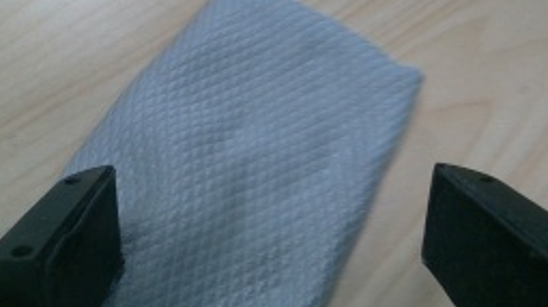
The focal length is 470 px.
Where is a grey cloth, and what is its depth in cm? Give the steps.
Location: (248, 134)
Edge pixels: (73, 159), (335, 279)
Size in pixels = √((335 − 73)² + (279 − 159)²) = 288 px
True size ≈ 7.1 cm
Depth = focal length × true size / size in pixels = 470 × 7.1 / 288 = 11.6 cm
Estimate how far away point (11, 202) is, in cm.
12.6
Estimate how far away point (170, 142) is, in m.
0.113
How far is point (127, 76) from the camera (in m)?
0.146
